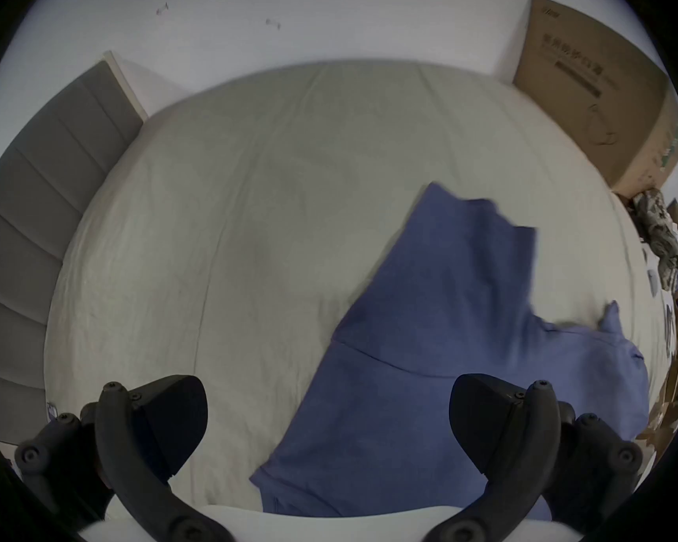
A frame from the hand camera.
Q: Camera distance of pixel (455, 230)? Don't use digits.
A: twenty-one centimetres
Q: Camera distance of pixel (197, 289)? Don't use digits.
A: twenty-one centimetres
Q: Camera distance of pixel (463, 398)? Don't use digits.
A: seven centimetres
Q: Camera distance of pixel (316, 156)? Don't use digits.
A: twenty-seven centimetres
